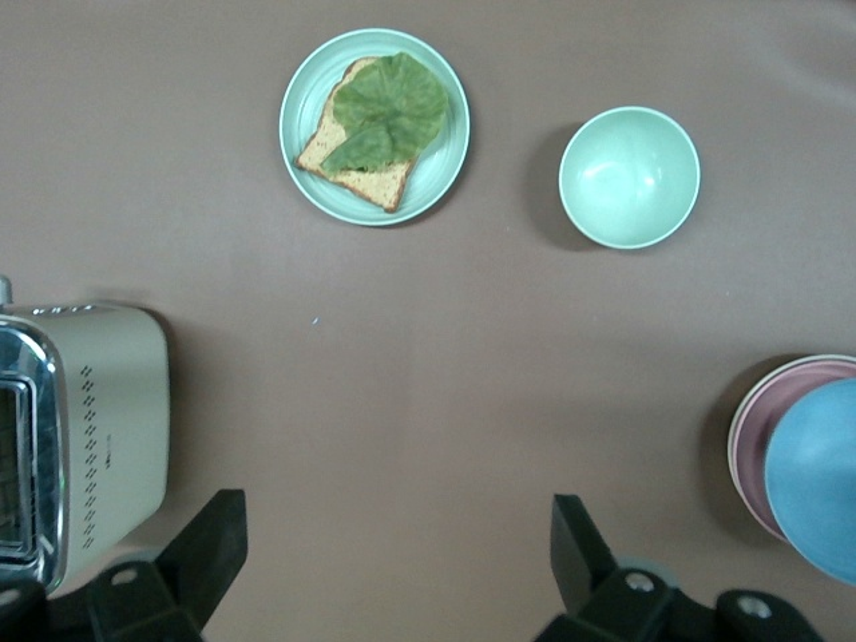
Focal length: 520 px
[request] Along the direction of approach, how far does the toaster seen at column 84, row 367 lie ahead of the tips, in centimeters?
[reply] Close to 28.2 cm.
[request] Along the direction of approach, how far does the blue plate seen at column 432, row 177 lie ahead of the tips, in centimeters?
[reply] Close to 39.8 cm.
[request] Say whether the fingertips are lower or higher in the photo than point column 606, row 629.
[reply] In the photo, the fingertips appear higher than point column 606, row 629.
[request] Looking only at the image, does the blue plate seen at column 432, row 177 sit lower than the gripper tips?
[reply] No.
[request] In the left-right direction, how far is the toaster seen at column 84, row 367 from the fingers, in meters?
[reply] Roughly 0.291 m to the left.
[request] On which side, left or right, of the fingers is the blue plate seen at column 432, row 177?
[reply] Right, judging by the image.
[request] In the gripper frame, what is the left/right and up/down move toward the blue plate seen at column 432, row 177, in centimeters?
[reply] You'd move 1.0 cm to the right and 18.5 cm up.
